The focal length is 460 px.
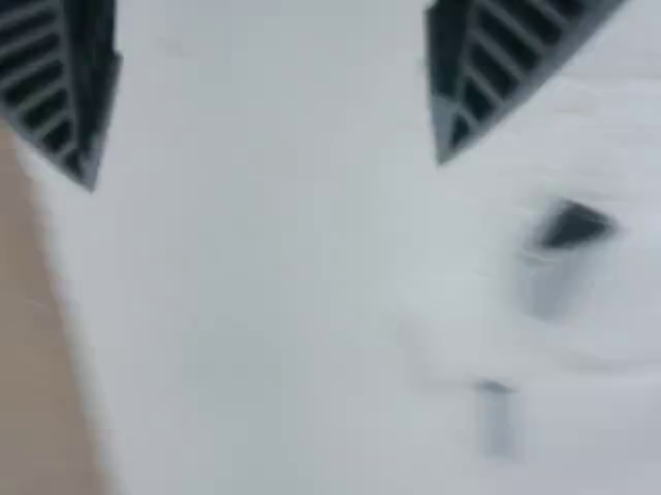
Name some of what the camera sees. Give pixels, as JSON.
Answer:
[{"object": "black sleeve", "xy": [571, 224]}]

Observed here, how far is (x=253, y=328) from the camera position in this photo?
290 millimetres
